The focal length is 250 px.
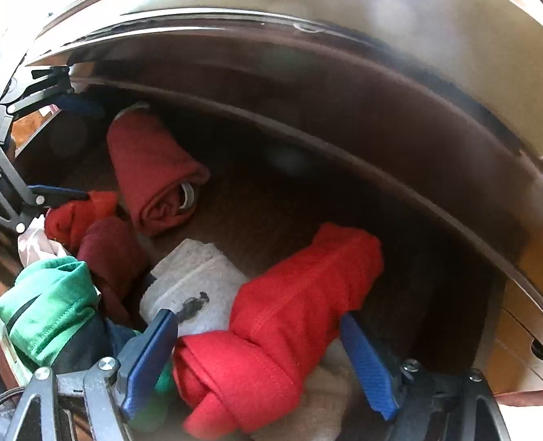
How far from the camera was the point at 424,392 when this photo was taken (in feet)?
0.164

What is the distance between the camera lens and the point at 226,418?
0.069 meters

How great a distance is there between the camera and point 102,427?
0.105ft

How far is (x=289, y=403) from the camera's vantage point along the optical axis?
0.080m

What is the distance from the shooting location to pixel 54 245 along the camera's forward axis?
0.136 m

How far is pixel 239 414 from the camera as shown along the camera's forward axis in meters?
0.069

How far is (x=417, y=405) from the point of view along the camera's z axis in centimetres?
4.6
